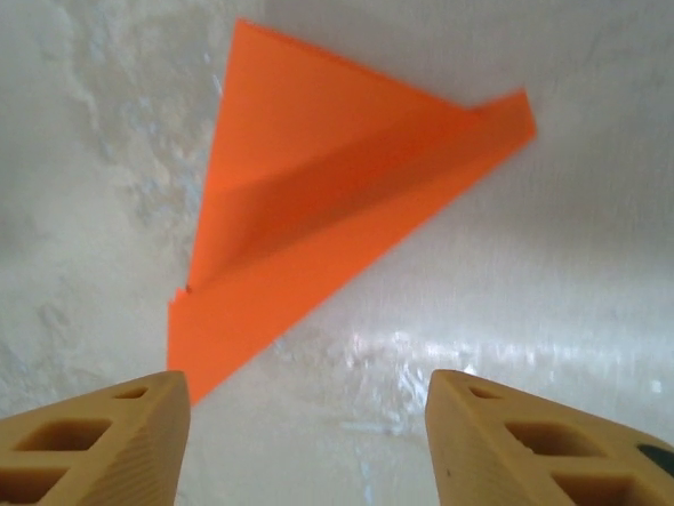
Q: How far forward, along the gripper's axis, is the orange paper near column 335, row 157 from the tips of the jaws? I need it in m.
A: 0.065m
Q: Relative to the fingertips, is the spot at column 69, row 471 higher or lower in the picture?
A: lower
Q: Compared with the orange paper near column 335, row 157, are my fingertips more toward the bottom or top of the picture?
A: bottom
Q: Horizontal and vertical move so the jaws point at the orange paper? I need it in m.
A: 0.008m to the right, 0.030m up
